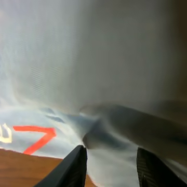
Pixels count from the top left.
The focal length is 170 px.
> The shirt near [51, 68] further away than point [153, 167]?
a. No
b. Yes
b
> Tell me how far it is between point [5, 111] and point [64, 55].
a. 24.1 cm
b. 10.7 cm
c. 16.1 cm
b
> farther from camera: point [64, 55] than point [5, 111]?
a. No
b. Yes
a
